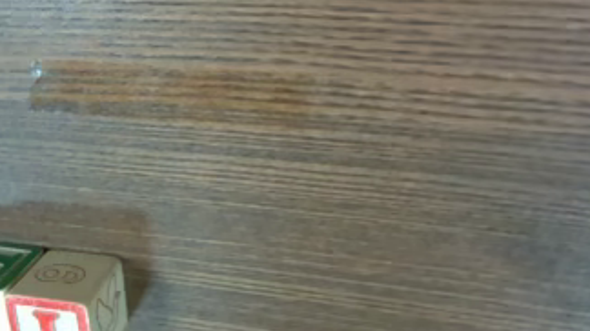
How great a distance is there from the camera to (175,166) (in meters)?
0.188

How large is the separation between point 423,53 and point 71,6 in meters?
0.104

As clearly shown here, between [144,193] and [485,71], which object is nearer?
[485,71]

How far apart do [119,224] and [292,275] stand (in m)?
0.061

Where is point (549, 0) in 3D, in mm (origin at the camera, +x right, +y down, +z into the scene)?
(64, -42, 161)

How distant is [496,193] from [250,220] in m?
0.074

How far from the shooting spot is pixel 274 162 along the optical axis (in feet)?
0.603

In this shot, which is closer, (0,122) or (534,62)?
(534,62)

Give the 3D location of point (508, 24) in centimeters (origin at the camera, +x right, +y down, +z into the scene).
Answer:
(5.5, -3.7, 16.4)

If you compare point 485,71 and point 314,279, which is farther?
point 314,279

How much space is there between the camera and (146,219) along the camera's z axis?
0.643 ft

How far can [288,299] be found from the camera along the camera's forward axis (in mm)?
201

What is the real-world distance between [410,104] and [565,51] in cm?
4.1

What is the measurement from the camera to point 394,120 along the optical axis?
0.576 feet

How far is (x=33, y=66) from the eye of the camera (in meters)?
0.180

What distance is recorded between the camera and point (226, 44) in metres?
0.172

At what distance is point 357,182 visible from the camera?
184 mm

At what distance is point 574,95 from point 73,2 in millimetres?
144

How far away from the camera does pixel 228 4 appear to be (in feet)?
0.552

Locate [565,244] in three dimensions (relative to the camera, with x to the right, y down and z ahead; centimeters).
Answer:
(7.8, 2.3, 18.4)

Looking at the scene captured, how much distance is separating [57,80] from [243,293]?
94mm
